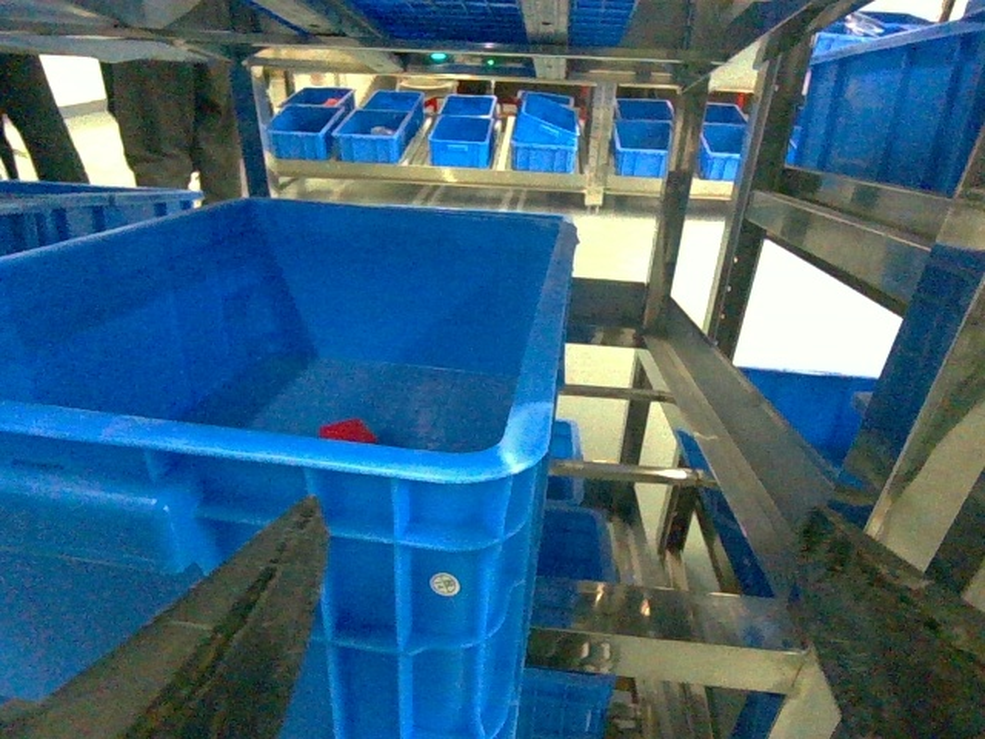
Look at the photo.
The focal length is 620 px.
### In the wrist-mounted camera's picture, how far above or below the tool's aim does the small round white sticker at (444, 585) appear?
9.3cm down

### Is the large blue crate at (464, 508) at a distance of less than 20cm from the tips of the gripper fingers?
yes

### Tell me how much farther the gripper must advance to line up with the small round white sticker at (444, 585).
~7.0cm

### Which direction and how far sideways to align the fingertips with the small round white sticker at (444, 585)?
3.0cm left

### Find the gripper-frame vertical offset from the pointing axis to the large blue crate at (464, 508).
6.0cm down

